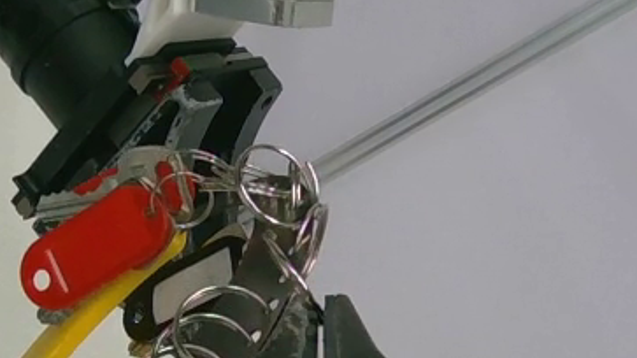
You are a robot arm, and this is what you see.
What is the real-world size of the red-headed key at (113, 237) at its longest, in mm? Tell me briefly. The longest visible dimension of the red-headed key at (113, 237) is 48 mm.
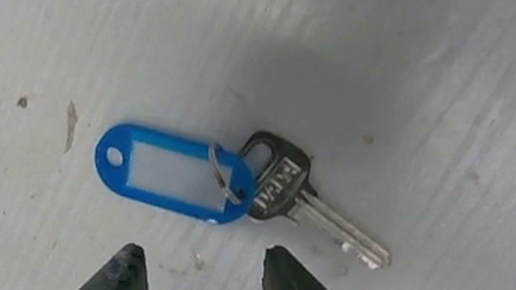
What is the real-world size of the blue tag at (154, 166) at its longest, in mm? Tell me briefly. The longest visible dimension of the blue tag at (154, 166) is 48 mm.
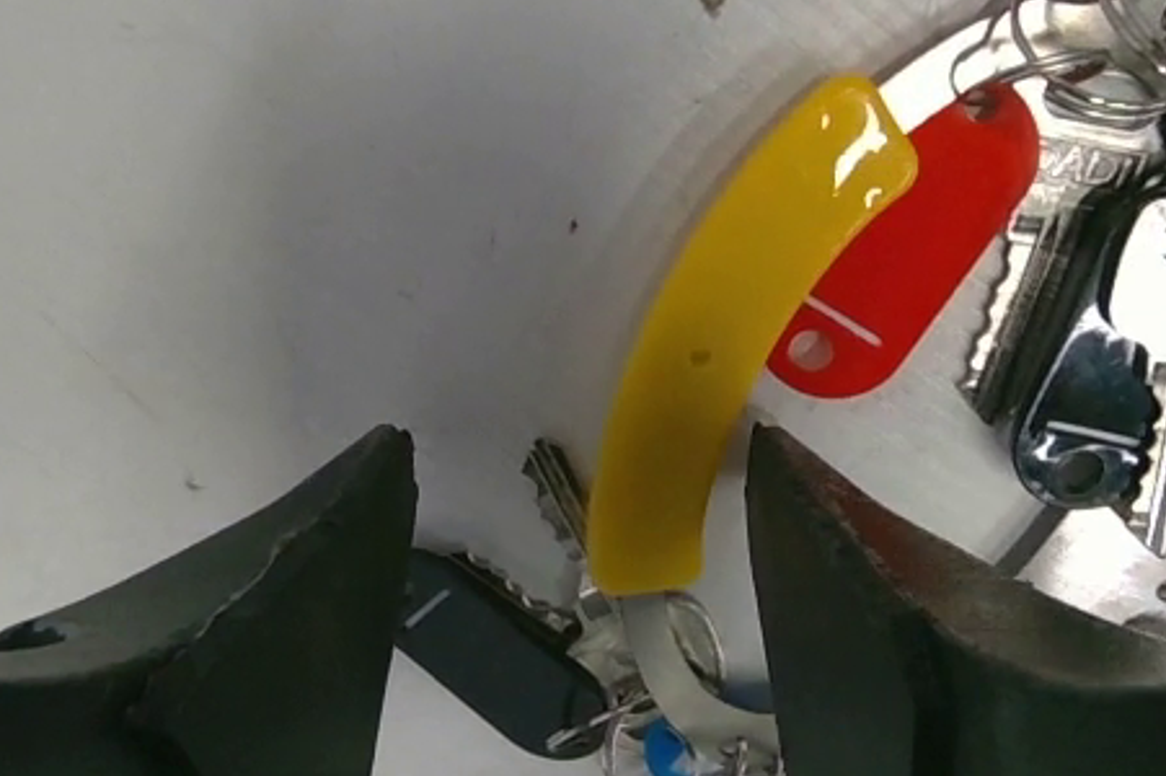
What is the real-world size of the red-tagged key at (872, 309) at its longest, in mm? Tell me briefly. The longest visible dimension of the red-tagged key at (872, 309) is 48 mm.
